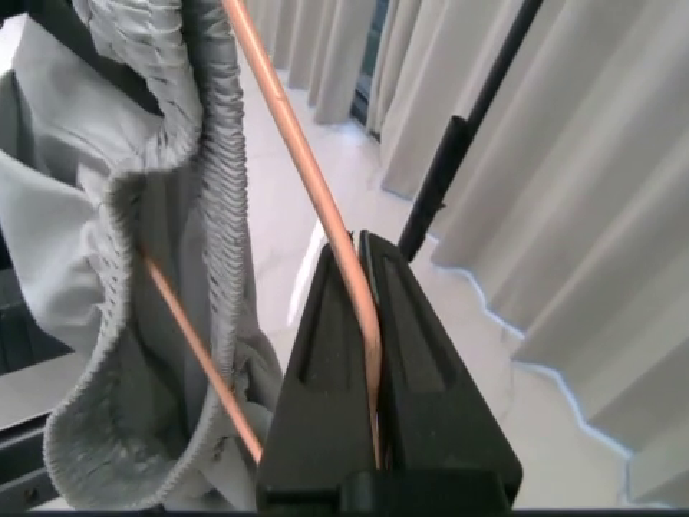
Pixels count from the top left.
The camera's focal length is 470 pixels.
Give me the range from the camera to the spot at (662, 292). Reply in plain English.
Depth: 107cm.

Give me the range from the camera to the spot at (372, 204). Reply in plain English.
Depth: 173cm.

Give me the range from the camera to the spot at (270, 164). Reply in plain English.
Depth: 176cm.

